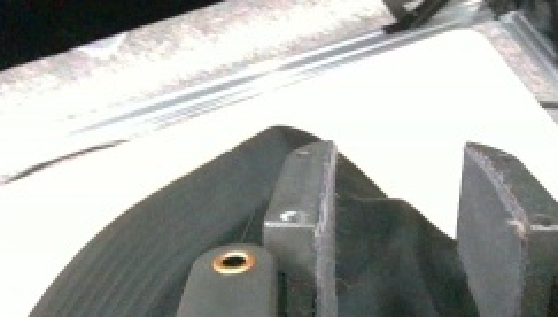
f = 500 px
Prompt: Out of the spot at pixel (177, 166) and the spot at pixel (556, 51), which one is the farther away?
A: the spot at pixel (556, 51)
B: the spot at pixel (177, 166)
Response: A

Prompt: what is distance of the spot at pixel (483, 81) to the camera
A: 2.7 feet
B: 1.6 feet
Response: B

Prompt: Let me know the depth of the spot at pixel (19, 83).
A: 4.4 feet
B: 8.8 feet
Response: A

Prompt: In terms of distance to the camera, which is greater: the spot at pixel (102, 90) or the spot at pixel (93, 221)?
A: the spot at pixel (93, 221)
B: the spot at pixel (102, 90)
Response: B

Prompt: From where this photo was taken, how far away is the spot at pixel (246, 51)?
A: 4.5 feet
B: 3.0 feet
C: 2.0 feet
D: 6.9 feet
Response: A

